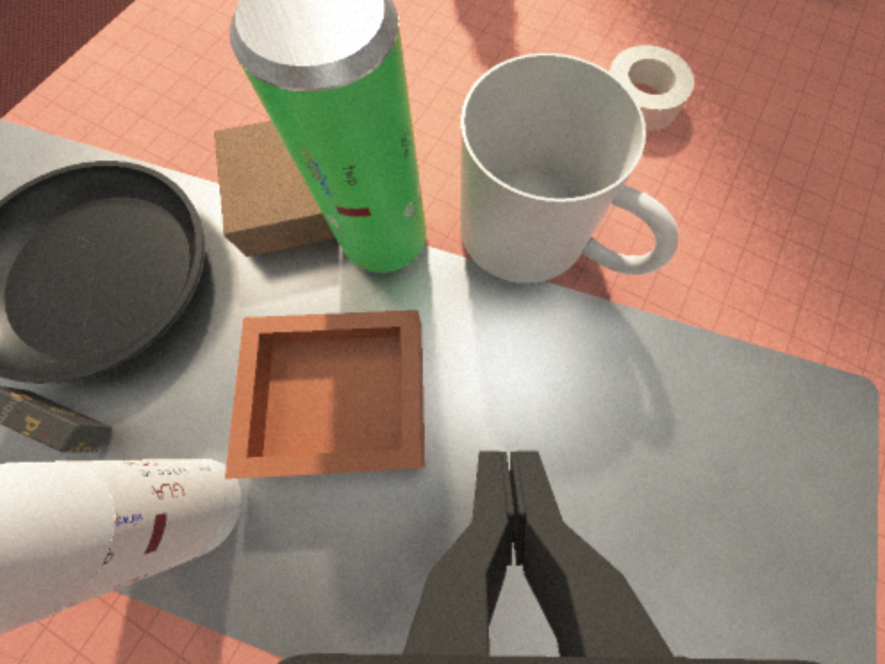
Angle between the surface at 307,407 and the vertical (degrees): 90
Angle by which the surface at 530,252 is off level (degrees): 90
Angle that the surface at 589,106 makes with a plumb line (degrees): 0
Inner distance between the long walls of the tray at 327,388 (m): 0.061
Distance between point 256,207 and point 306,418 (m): 0.121
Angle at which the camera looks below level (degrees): 73
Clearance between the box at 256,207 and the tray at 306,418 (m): 0.050
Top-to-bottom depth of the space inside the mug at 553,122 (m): 0.079
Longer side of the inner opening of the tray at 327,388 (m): 0.072
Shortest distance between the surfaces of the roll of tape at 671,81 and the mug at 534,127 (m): 0.067
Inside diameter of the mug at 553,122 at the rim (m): 0.079
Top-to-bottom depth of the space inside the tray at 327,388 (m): 0.017
